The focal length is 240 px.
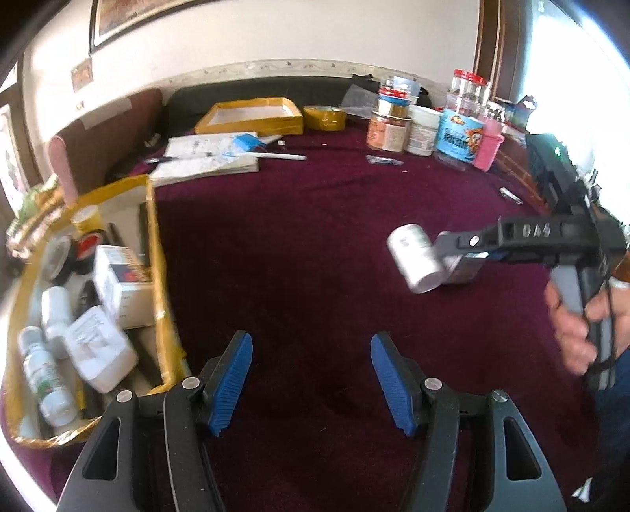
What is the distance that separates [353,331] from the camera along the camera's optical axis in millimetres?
169

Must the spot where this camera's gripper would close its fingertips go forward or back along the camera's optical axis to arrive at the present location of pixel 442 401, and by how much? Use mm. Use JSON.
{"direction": "back", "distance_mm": 69}

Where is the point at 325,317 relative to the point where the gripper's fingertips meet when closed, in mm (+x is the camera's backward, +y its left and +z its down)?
(-45, -11, -1)

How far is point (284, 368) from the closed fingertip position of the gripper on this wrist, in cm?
3.6

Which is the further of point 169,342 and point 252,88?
point 252,88

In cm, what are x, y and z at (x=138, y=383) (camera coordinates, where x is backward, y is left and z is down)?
(-12.0, 11.8, 7.6)

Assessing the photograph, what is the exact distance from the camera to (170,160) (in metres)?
0.36

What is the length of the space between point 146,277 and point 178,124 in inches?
62.92

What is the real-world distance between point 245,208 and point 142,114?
1.58m

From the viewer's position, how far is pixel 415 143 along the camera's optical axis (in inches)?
16.84

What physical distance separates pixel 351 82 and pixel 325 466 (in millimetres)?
1694

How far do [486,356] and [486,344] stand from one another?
0.48 inches

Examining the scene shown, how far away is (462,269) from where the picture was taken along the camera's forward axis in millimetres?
184

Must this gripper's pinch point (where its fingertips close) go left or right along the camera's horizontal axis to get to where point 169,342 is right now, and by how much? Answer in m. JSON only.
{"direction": "left", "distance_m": 0.075}

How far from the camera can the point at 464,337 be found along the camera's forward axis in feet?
0.54

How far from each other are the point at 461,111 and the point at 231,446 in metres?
0.61

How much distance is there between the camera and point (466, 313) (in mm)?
182

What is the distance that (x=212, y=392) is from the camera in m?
0.07

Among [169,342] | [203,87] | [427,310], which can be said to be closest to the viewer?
[169,342]

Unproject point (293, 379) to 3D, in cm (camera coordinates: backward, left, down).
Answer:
(-14.2, 1.1, 6.8)

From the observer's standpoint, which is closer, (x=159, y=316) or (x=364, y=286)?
(x=159, y=316)

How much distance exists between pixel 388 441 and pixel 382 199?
273mm

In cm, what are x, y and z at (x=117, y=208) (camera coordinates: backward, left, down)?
(-24.0, 26.3, -8.5)

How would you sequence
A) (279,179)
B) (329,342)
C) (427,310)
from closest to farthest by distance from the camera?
(329,342)
(427,310)
(279,179)

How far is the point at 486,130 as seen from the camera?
36.2cm

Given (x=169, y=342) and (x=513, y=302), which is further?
(x=513, y=302)

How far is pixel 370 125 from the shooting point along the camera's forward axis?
41.5 cm
